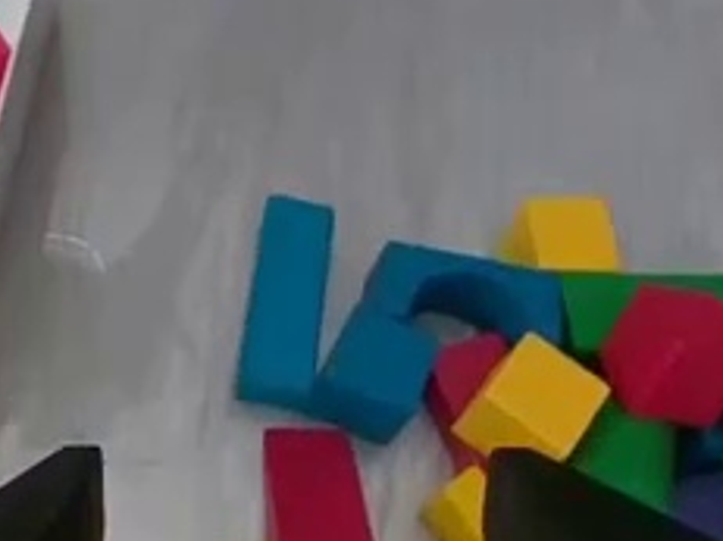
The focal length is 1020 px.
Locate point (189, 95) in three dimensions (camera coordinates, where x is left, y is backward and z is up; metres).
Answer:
(0.069, -0.400, 0.069)

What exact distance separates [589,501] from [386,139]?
330 millimetres

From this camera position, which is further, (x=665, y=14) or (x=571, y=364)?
(x=665, y=14)

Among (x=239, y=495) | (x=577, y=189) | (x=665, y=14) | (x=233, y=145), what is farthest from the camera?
(x=665, y=14)

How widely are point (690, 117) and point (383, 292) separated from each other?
0.19 metres

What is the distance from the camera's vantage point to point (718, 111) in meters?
0.47

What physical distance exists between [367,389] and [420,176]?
0.12 meters

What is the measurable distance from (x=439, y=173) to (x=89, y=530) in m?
0.33

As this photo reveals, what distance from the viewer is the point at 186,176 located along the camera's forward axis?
380 millimetres

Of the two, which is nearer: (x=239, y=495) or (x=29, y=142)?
(x=239, y=495)

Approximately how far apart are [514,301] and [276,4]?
0.17m

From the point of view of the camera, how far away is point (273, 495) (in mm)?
309

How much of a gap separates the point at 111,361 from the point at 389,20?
20.3 cm

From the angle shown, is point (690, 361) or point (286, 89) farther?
point (286, 89)

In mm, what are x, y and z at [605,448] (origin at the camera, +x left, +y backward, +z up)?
(-71, -319, -54)

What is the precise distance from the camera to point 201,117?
1.299 feet

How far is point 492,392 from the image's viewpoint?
1.027ft

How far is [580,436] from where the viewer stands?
1.023 feet

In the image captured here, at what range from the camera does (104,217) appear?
36.1cm

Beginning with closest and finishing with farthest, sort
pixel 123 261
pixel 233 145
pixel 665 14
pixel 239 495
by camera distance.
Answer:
1. pixel 239 495
2. pixel 123 261
3. pixel 233 145
4. pixel 665 14

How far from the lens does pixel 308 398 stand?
330 millimetres

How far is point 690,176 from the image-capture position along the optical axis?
444 millimetres

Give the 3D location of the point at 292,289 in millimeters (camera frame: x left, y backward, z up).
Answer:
(24, -347, -7)
